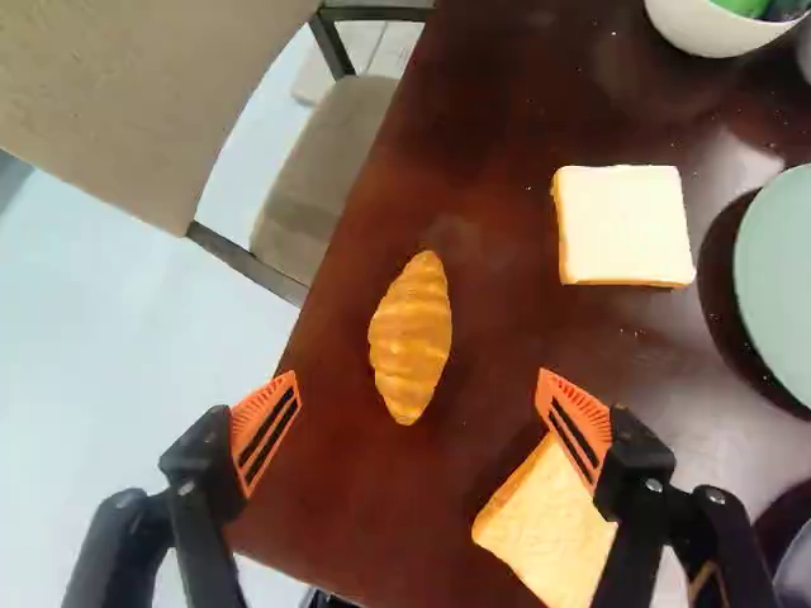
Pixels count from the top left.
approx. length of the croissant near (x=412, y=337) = 135 millimeters
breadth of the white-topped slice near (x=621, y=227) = 116 millimeters
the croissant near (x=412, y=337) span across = 67 millimeters
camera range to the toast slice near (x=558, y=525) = 232 millimeters
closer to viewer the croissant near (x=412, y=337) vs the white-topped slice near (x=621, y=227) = The croissant
